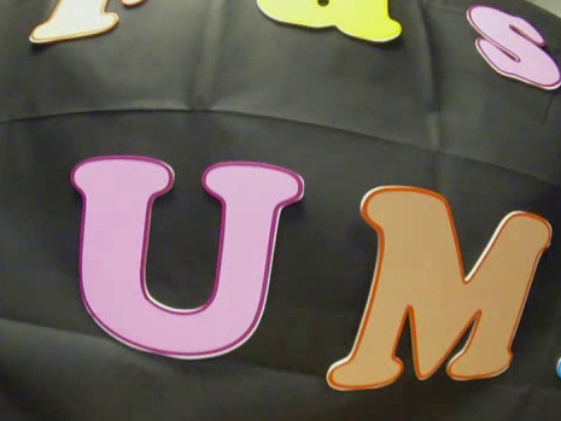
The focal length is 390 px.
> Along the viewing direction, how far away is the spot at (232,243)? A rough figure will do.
Its depth is about 48 centimetres.
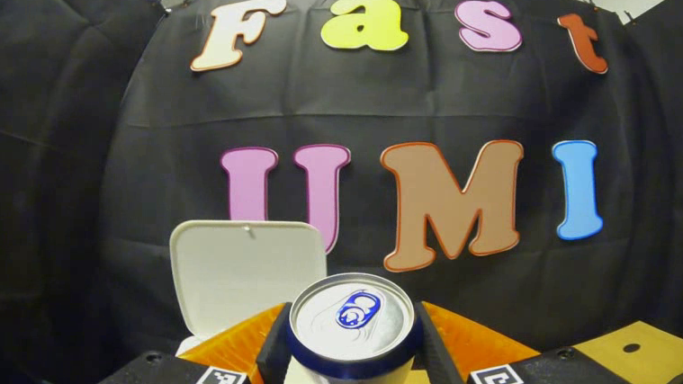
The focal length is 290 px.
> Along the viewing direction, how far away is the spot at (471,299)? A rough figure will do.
Its depth is about 56 centimetres.
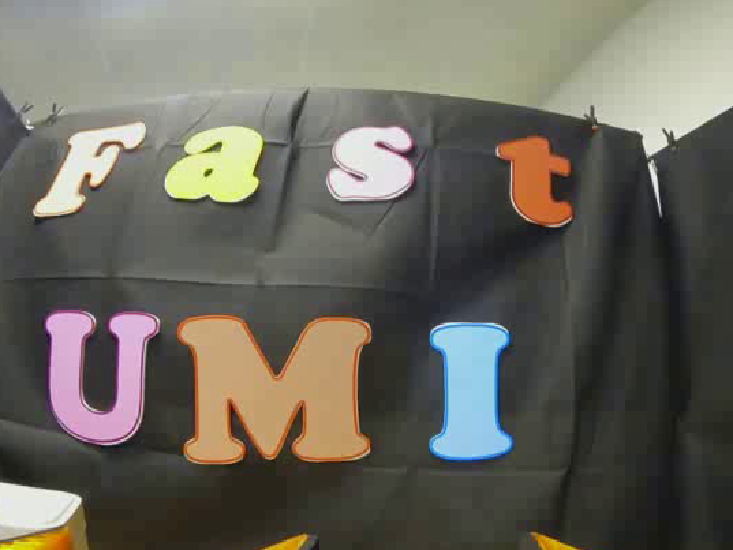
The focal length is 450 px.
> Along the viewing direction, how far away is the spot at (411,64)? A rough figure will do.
Its depth is about 196 centimetres.
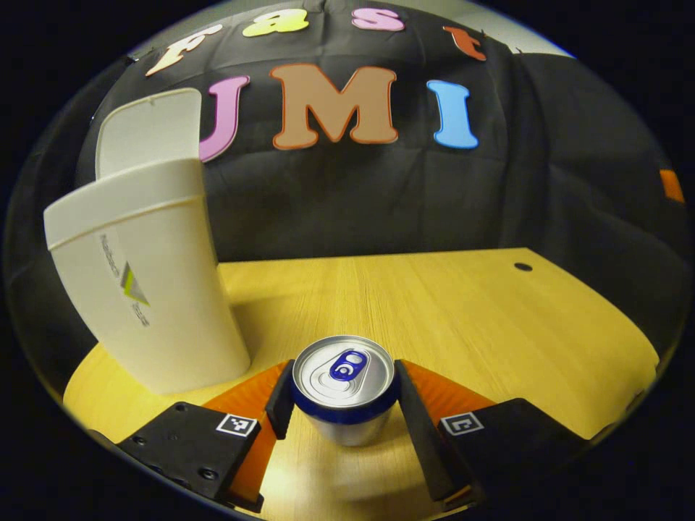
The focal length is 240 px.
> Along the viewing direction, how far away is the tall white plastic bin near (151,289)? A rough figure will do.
Its depth is about 16 centimetres.
